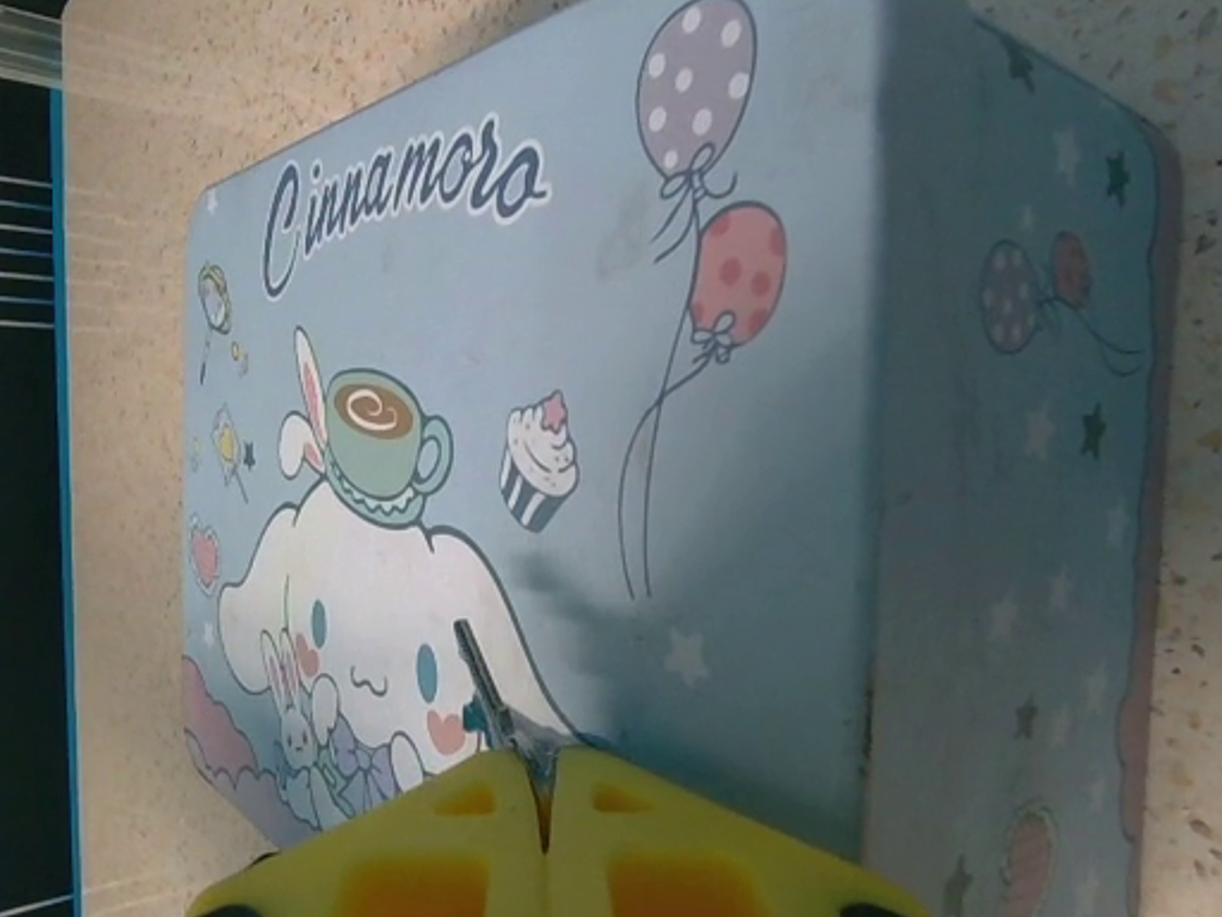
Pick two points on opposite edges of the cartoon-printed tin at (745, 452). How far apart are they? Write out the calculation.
Actual size ≈ 17.5 cm
Endpoints: (186, 419), (1158, 477)
Size in the image = √((1158 - 186)² + (477 - 419)²) = 974 px
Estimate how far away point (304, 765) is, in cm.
15.9
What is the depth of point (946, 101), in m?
0.081
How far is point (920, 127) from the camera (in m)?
0.078
